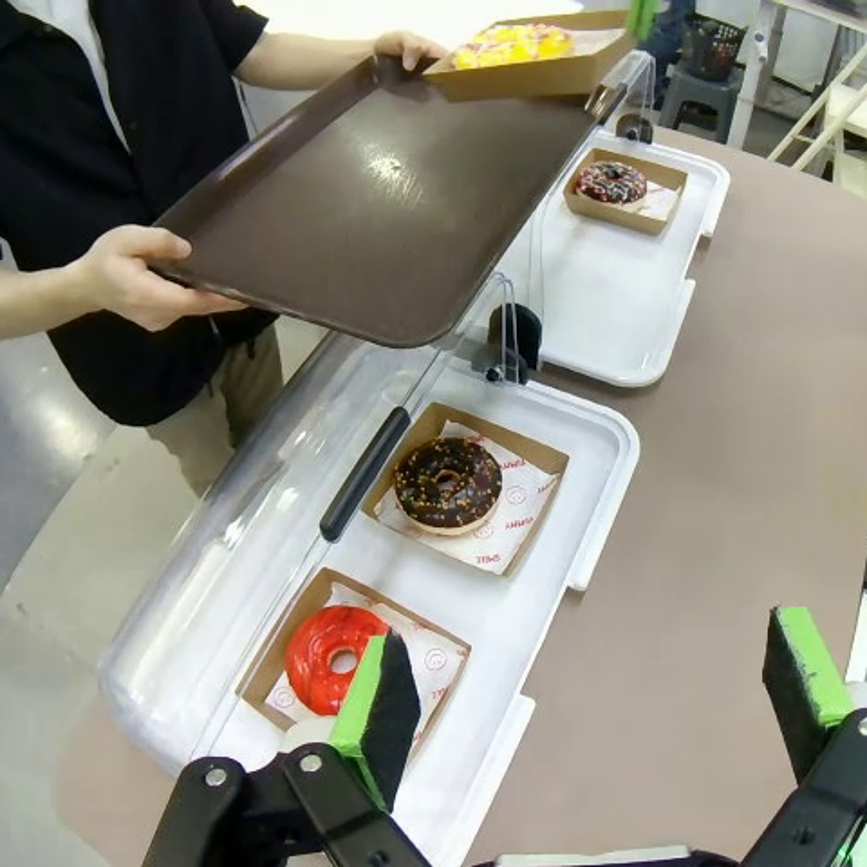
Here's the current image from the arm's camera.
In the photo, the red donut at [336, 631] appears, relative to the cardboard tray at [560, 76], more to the left.
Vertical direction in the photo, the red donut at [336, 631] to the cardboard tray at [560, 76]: up.
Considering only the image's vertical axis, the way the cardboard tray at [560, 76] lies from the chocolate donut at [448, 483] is up.
